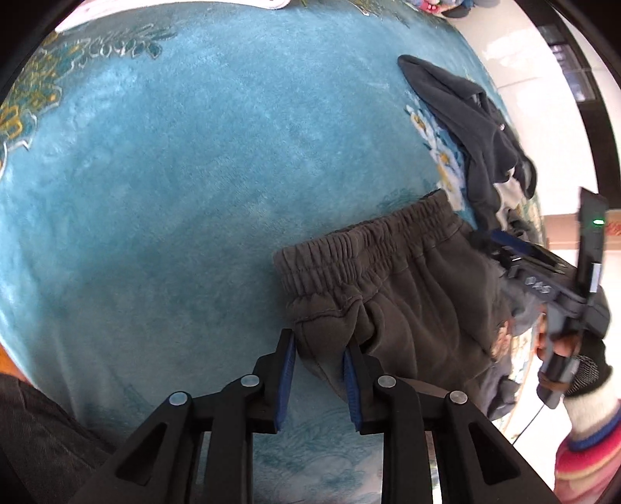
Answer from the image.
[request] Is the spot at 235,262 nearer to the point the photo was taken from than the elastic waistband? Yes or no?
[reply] yes
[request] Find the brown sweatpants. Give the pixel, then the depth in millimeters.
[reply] 392,279, 175 millimeters
